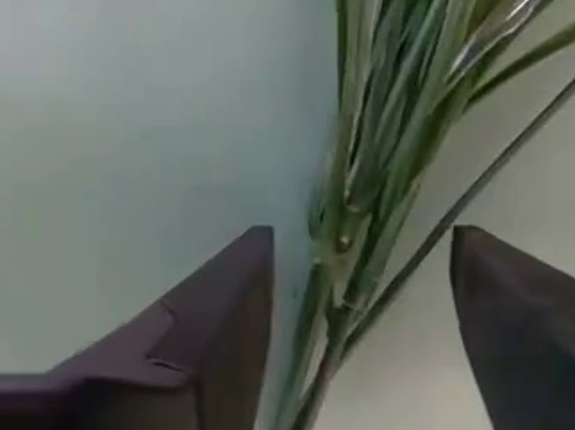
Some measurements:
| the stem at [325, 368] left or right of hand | Left |
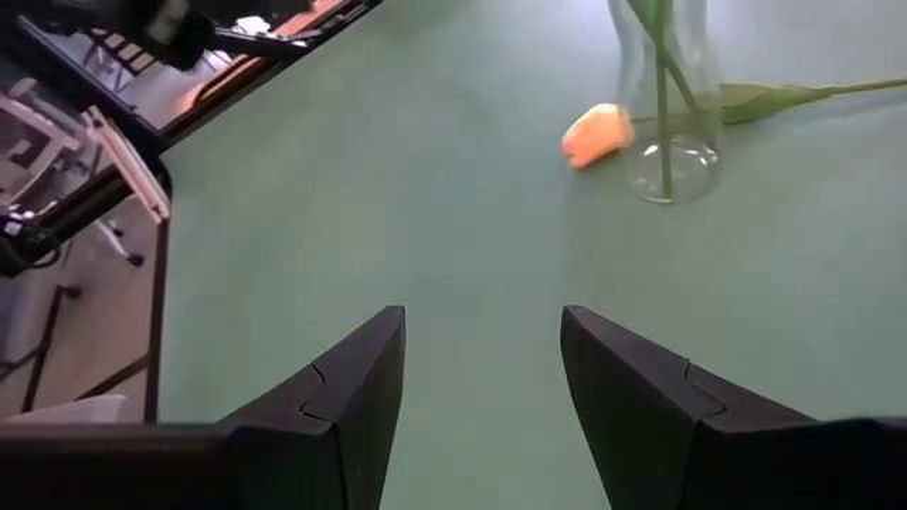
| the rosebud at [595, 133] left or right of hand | Right |
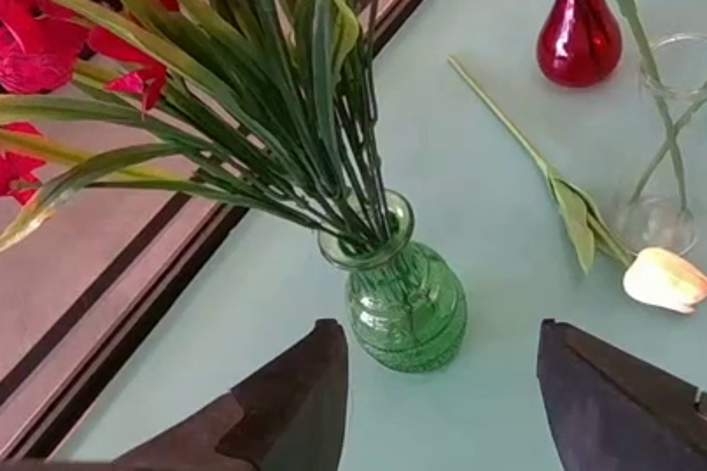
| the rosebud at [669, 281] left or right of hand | Right |
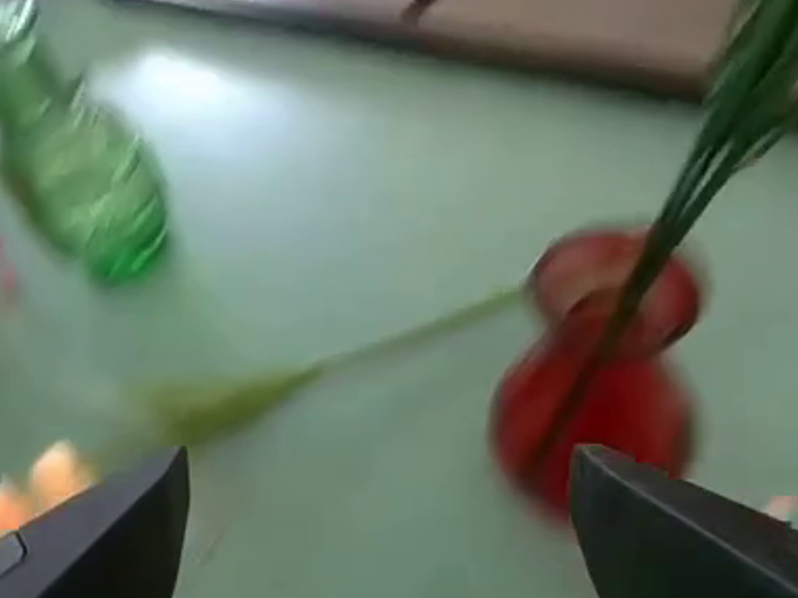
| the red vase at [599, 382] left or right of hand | Right |
